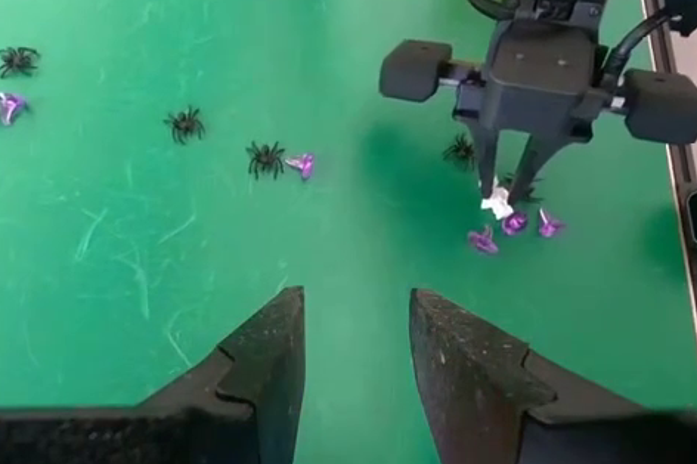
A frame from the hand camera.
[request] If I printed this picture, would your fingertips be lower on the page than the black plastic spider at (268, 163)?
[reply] yes
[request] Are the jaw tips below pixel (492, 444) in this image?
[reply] no
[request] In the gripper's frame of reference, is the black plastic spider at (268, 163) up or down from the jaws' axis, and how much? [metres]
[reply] 0.024 metres down
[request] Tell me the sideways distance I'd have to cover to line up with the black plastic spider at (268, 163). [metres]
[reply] 0.047 metres left
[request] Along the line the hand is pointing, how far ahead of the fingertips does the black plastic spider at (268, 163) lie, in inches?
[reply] 10.1 inches
